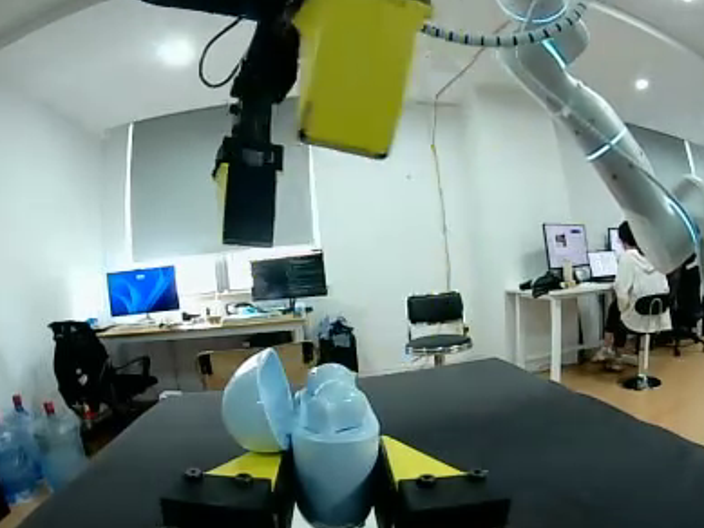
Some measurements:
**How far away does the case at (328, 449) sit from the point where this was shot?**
About 0.3 feet from the camera.

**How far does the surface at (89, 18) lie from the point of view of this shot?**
It's 4.4 feet away.

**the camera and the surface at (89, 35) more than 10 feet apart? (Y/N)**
N

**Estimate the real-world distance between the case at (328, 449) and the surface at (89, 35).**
Estimated: 8.0 feet.

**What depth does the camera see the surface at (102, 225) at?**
Roughly 8.8 feet.

